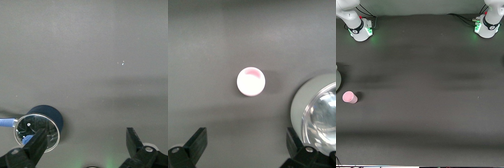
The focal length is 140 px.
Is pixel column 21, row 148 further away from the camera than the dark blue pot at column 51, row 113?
no
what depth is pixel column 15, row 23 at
50 centimeters
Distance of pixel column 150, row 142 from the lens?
58 centimeters
